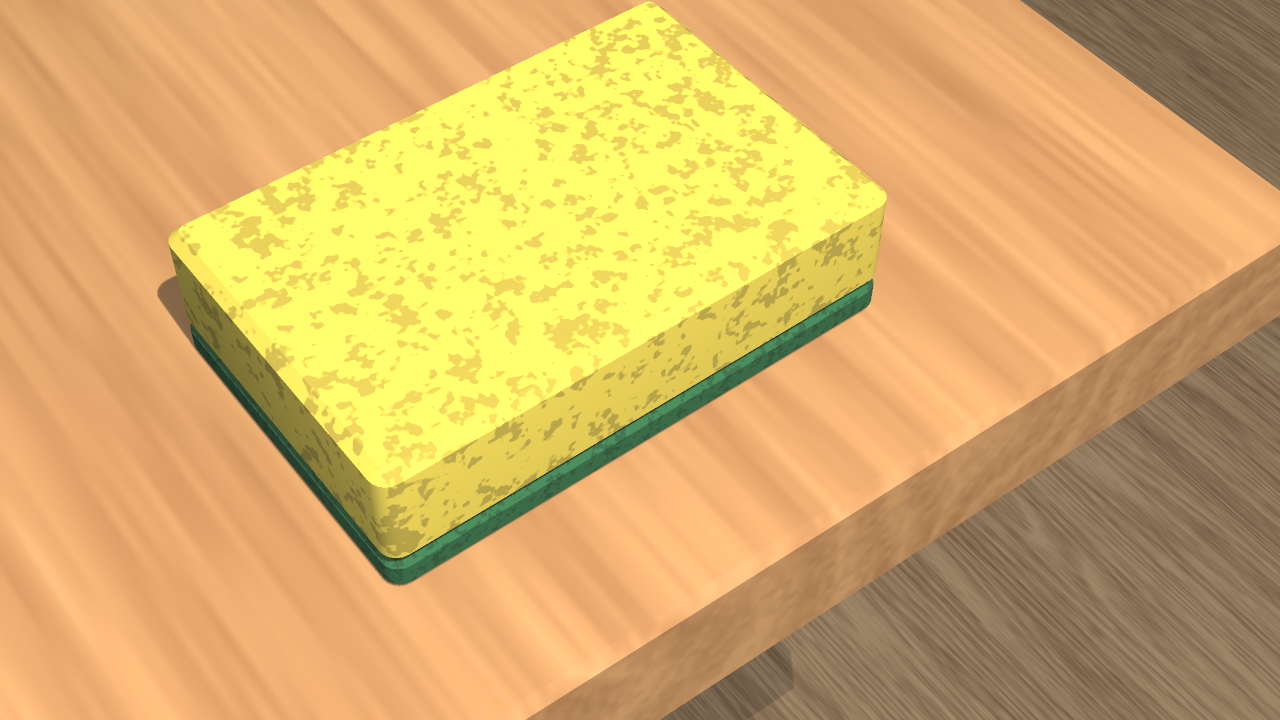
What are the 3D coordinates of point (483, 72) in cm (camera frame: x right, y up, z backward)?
(-3.1, 5.6, -37.0)

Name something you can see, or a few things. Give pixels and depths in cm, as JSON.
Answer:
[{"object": "sponge", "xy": [525, 281], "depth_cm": 29.5}]

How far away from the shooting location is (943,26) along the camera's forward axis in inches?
14.97

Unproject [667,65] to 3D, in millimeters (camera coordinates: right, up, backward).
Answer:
(5, 51, -329)

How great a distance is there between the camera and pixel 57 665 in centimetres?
28.1

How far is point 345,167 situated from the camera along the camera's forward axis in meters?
0.311

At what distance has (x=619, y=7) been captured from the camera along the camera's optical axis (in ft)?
1.257

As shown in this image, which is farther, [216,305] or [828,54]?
[828,54]

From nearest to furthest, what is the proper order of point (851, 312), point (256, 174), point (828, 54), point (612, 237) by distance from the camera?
point (612, 237)
point (851, 312)
point (256, 174)
point (828, 54)

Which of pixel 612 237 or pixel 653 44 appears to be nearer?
pixel 612 237

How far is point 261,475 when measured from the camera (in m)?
0.304

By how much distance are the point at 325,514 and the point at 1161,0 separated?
60.04 inches

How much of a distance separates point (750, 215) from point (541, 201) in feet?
0.112

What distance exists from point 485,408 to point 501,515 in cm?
2.4

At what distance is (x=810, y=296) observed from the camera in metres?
0.313

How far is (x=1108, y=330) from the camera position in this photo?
327 mm

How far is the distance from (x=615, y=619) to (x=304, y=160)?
11.7 cm

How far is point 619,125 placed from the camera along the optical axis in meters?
0.319
